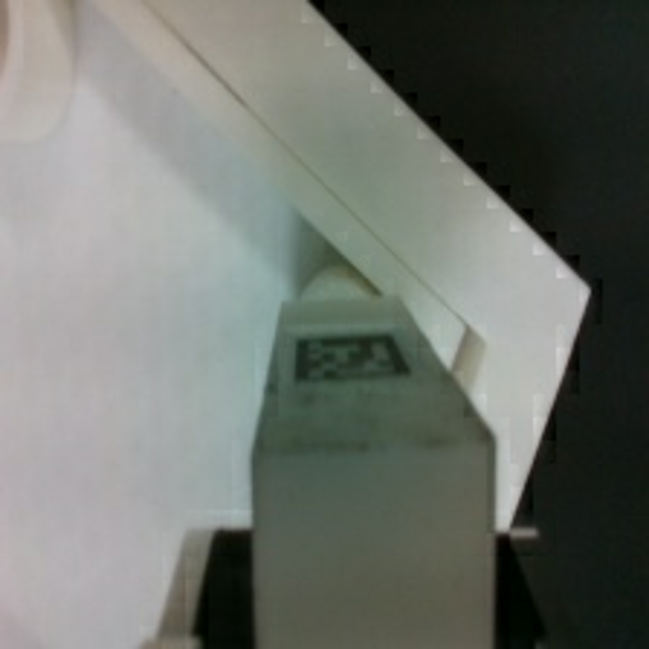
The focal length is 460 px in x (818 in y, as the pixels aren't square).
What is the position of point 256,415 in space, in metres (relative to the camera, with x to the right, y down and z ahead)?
(-0.024, 0.018, 0.153)

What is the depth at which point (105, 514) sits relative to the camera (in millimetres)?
159

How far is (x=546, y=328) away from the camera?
4.71 inches

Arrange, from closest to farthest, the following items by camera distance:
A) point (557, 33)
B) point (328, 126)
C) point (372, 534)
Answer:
1. point (372, 534)
2. point (328, 126)
3. point (557, 33)

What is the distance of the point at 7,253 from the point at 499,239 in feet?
0.507

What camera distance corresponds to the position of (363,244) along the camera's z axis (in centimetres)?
12.0

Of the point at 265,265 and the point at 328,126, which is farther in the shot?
the point at 265,265

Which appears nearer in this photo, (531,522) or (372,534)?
(372,534)

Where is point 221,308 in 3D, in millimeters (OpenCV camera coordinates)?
(-35, -2, 151)

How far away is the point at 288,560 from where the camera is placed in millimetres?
60

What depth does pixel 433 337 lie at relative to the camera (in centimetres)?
12.1

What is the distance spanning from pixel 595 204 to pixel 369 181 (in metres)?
0.077

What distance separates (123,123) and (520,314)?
12.3 centimetres

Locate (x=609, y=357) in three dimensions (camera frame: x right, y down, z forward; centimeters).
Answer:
(9.0, 0.7, 14.7)

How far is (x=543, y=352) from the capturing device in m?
0.120

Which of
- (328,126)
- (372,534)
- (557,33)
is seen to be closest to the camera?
(372,534)

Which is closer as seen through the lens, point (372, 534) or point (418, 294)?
point (372, 534)

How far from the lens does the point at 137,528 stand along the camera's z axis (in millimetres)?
159

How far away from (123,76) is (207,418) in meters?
0.067

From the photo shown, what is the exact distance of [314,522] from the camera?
6.0 cm

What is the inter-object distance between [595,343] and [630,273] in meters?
0.016

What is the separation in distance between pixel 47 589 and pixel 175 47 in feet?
0.393

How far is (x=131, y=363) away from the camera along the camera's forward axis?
0.154 metres
